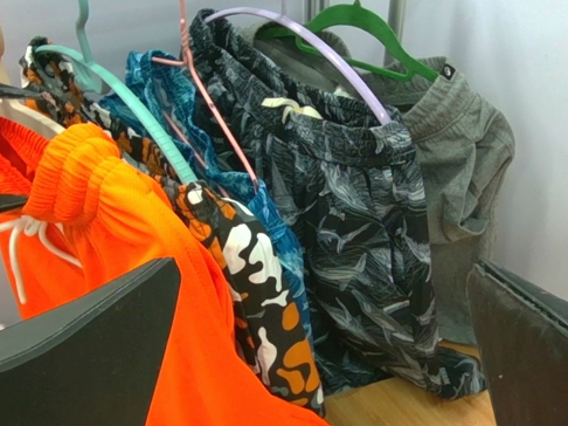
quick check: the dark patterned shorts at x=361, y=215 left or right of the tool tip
right
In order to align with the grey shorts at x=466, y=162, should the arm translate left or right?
right
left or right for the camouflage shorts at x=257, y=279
left
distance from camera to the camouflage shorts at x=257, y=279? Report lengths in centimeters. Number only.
36.5
